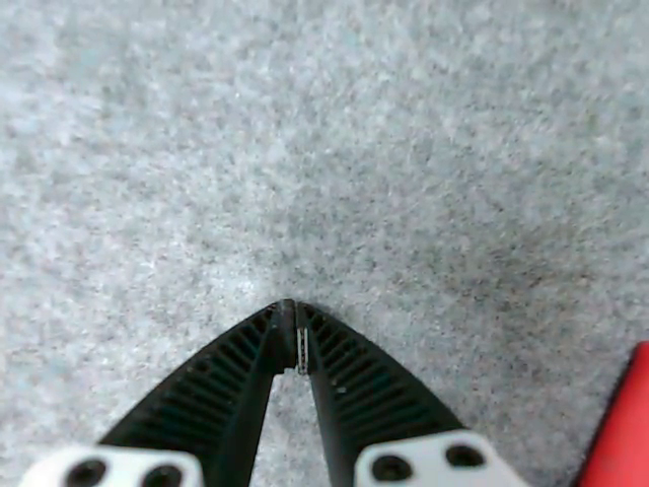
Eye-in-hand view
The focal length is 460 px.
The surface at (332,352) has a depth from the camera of 10.3 centimetres.
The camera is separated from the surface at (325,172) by 11.0 centimetres.
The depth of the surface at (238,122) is 10.6 centimetres.
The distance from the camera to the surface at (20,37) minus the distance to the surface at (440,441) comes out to 2.4 centimetres.
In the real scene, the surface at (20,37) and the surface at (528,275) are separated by 13.2 centimetres, point to point.
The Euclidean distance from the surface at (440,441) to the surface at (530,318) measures 6.1 centimetres.
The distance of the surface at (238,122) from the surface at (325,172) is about 2.3 centimetres.
